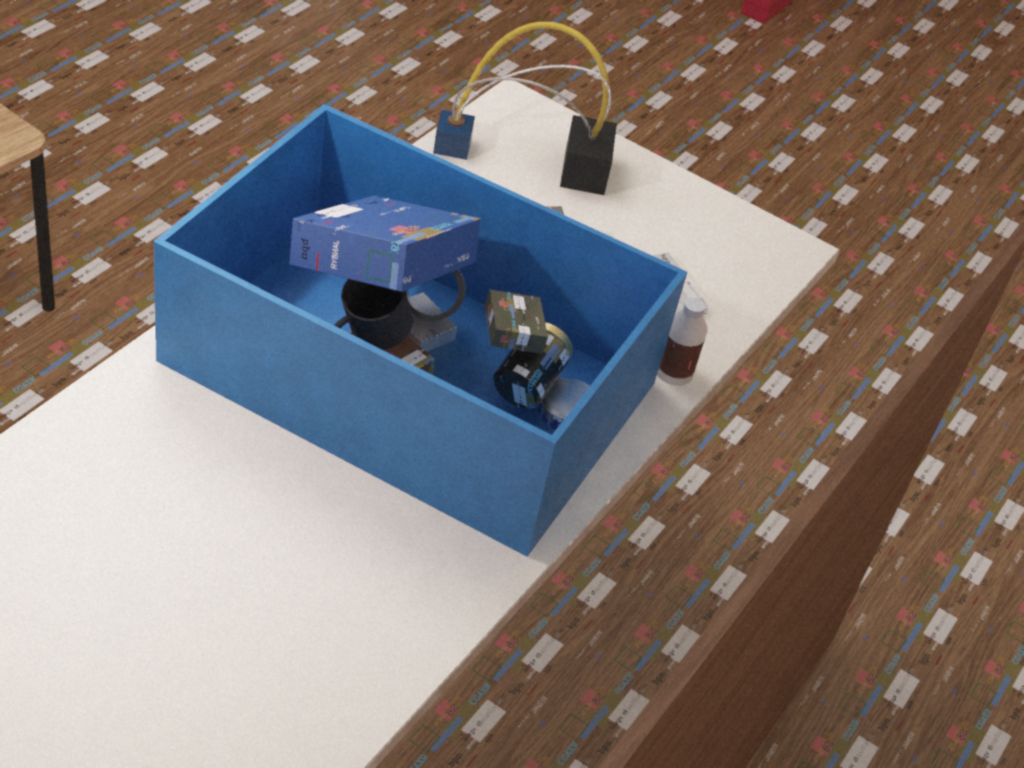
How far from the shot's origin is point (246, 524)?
2.028m

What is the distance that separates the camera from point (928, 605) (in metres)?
3.255

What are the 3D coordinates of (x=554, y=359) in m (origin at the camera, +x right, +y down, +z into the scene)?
(0.059, -0.034, 2.196)

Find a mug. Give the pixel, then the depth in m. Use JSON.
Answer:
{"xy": [376, 314], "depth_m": 2.202}

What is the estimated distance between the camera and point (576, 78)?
444.1 cm

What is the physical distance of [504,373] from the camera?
2174 mm

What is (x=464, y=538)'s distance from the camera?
2065 mm

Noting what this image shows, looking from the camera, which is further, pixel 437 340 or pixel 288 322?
pixel 437 340

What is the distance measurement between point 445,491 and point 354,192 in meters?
0.560

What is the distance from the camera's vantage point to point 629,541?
325.8 cm

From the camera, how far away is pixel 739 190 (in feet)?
13.711

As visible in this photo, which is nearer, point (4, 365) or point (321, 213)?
point (321, 213)

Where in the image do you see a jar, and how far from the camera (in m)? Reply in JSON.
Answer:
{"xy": [533, 370], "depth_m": 2.171}

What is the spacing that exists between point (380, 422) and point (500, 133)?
2.746ft

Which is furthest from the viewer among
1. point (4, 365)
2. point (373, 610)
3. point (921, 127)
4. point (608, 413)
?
point (921, 127)

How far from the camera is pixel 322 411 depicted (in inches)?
82.29

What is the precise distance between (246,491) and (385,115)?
2282 mm

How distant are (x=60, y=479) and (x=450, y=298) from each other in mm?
655

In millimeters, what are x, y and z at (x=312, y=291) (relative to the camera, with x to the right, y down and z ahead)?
(-298, -138, 2354)
